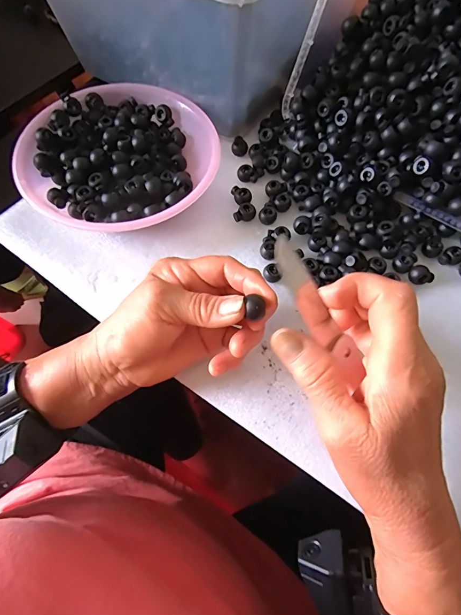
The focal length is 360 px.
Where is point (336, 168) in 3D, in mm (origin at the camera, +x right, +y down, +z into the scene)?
(105, -136, 354)

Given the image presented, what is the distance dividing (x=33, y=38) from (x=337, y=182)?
51.0 cm

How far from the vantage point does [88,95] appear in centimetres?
38.3

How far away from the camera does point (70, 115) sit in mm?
381

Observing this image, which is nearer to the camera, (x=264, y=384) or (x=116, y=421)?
(x=264, y=384)

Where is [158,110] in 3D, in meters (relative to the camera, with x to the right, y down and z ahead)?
(-0.077, -0.209, 0.387)

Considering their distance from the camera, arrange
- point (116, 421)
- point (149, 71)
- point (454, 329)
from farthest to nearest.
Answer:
point (116, 421) → point (149, 71) → point (454, 329)

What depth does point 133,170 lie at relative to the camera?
356mm

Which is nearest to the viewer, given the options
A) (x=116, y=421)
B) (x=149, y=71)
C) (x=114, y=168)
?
(x=114, y=168)

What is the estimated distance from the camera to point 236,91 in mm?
358

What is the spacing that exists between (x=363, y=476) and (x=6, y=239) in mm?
362

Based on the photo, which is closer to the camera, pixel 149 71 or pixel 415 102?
pixel 415 102

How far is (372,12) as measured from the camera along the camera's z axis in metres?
0.352

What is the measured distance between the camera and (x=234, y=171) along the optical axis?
38.5cm

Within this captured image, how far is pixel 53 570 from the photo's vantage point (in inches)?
7.83

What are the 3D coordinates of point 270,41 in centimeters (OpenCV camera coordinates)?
(3.7, -24.6, 33.7)

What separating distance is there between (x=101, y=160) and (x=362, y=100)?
26.1 centimetres

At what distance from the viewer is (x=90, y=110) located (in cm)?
38.7

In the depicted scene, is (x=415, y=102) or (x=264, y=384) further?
(x=415, y=102)

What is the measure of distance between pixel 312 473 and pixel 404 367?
135 mm

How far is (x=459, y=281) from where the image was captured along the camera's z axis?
1.100 ft

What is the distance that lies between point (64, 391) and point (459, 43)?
1.496ft

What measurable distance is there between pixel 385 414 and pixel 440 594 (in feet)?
0.333
